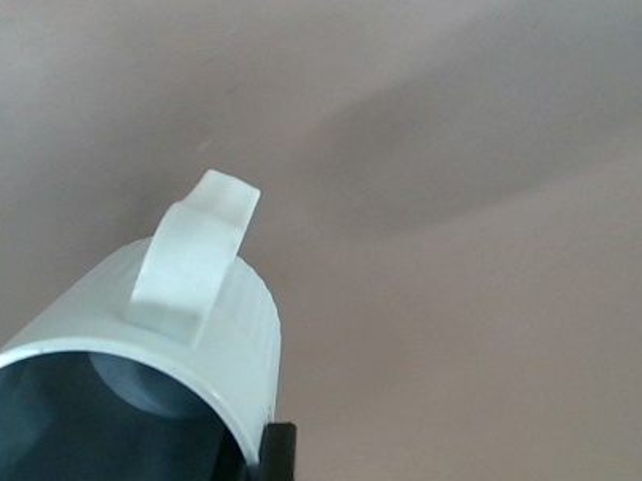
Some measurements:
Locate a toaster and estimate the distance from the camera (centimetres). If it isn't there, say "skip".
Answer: skip
The cup at (131,394) nearer to the lens than the spot at (438,260)? If it isn't there, say "skip".
Answer: Yes.
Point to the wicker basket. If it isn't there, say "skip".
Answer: skip
How far apart, point to point, are the spot at (217,0) and the spot at (628,357), in centimetres? A rough figure will do. Answer in a sentence.
Answer: The spot at (628,357) lies at a distance from the spot at (217,0) of about 32 centimetres.
